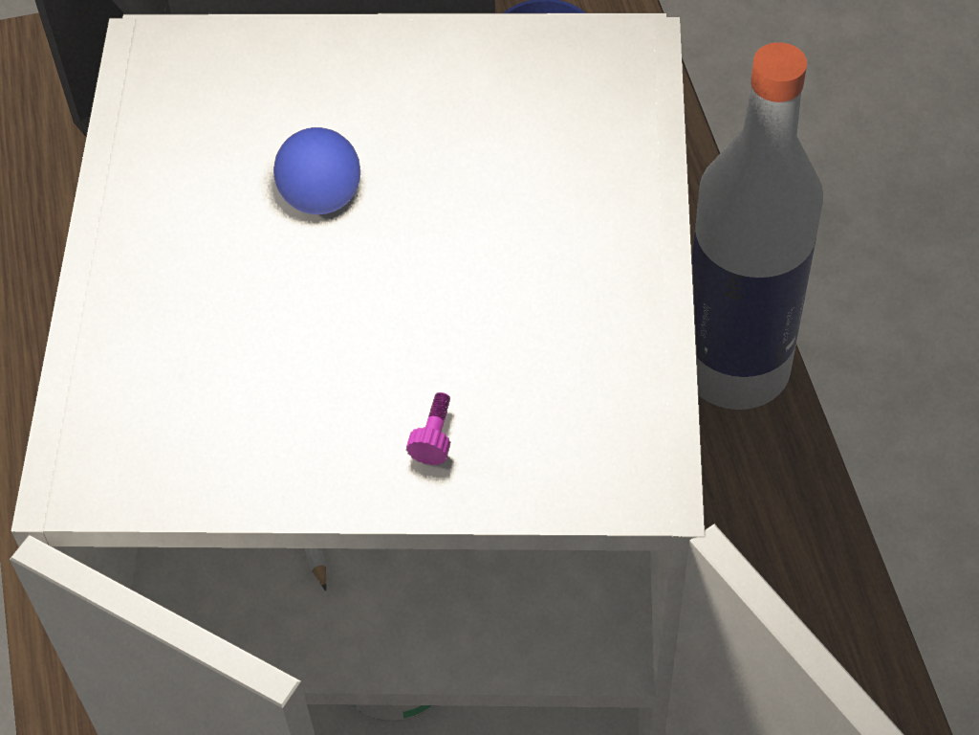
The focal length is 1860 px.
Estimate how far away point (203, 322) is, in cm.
88.8
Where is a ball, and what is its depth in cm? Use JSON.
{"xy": [316, 170], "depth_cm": 89.1}
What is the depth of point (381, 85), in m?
0.972
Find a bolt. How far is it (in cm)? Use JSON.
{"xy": [431, 435], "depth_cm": 82.7}
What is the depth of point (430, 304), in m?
0.891
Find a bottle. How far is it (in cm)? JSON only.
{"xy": [755, 242], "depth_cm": 112.0}
